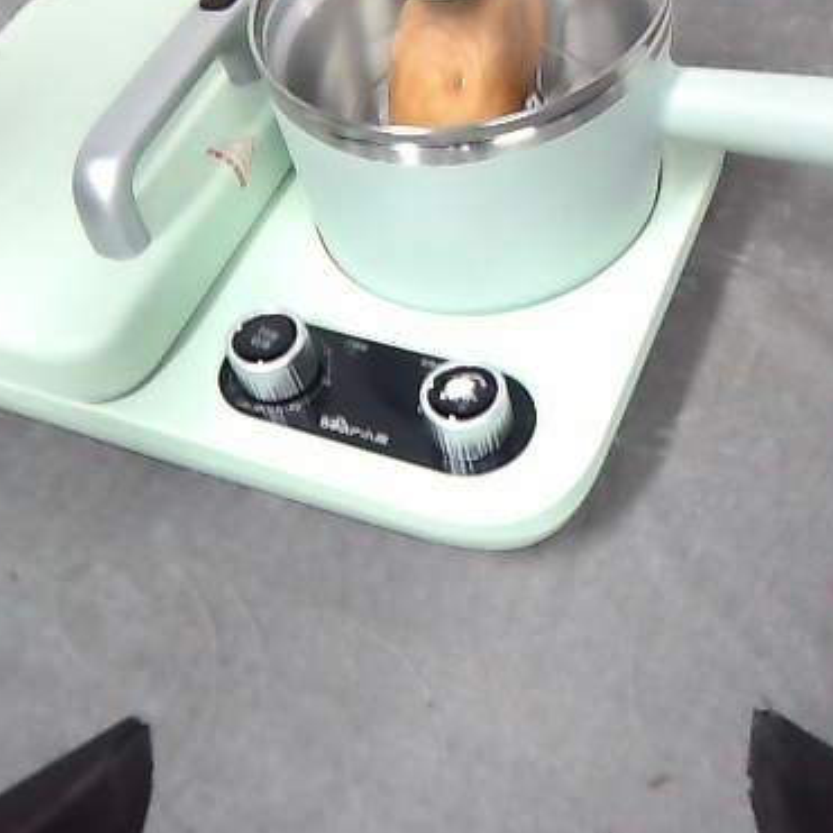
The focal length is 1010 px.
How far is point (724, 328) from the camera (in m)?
0.464
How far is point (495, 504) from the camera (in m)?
0.371
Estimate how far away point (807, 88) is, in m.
0.361
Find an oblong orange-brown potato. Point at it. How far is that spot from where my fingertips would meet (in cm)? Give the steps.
Where the fingertips would meet: pixel (457, 749), depth: about 12.3 cm
Oblong orange-brown potato: pixel (459, 61), depth: about 38.0 cm
Forward = object depth - fingertip depth = 38.0 - 12.3 = 25.7 cm
Right of the fingertips: about 0.3 cm
Down from the fingertips: about -19.6 cm
Distance = sqrt(forward^2 + right^2 + down^2) = sqrt(25.7^2 + 0.3^2 + (-19.6)^2) = 32.3 cm
